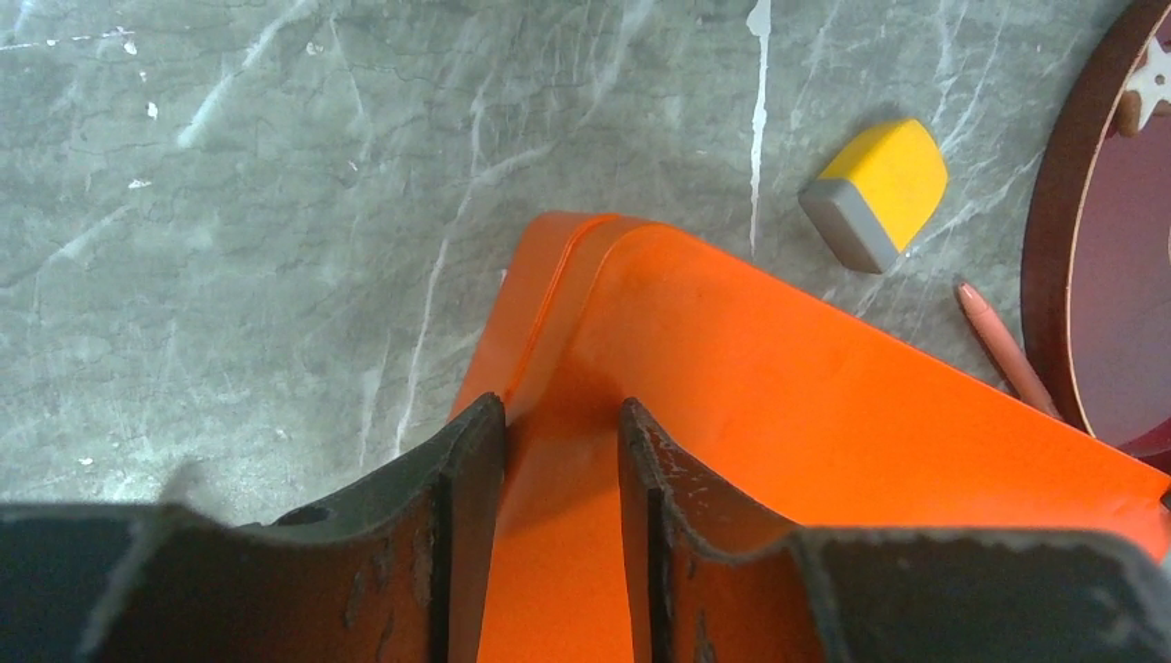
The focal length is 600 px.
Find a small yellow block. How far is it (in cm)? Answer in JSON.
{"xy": [872, 199], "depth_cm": 22.6}
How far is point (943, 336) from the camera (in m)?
0.286
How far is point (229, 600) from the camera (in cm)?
3.9
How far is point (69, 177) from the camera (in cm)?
16.1
